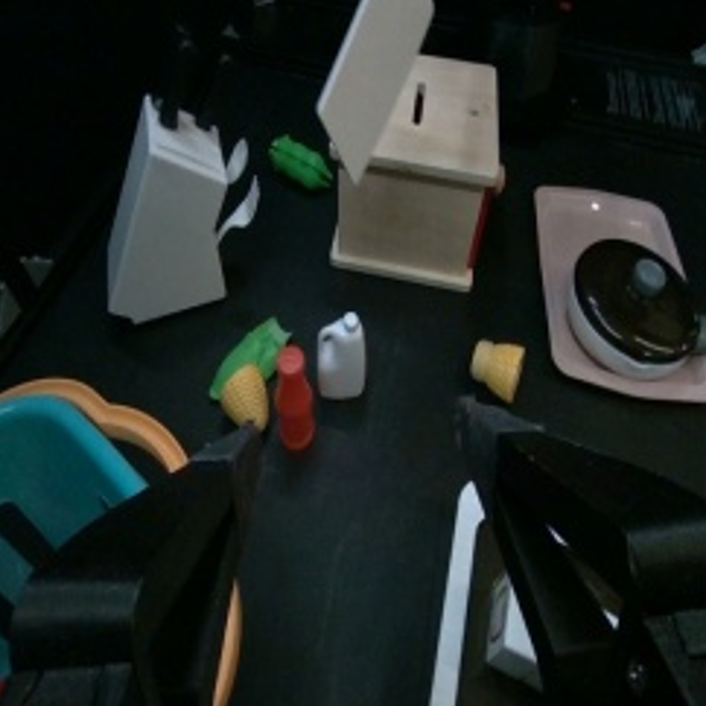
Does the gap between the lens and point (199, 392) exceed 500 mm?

No.

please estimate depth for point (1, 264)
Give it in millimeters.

Close to 408 mm.

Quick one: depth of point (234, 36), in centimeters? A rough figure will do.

65 cm from the camera.

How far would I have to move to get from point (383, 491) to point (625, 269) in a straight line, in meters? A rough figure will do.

About 0.26 m apart.

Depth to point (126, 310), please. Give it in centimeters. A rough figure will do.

About 40 cm from the camera.

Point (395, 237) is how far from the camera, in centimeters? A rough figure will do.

Around 43 cm.

